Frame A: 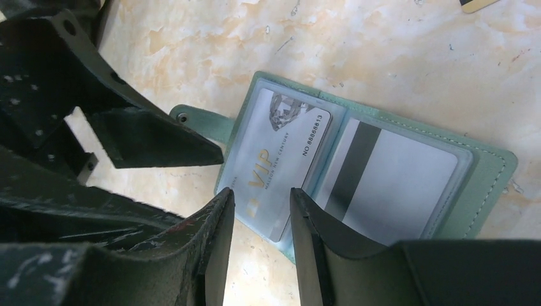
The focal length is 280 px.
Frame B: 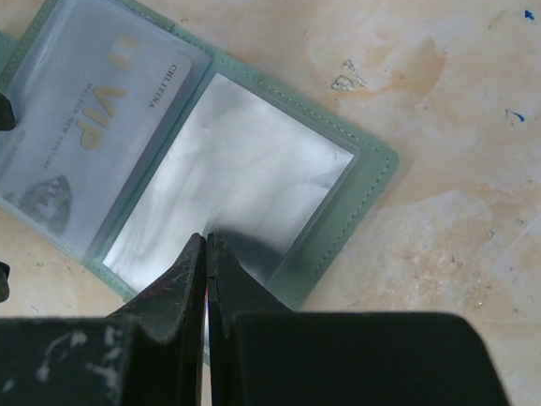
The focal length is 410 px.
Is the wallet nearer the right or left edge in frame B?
Left
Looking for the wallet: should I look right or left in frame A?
Right
